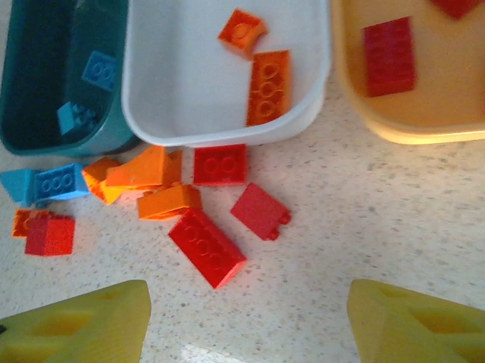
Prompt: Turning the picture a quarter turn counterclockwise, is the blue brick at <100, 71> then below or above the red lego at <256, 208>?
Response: below

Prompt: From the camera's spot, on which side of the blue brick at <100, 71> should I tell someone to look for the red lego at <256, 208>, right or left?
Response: right

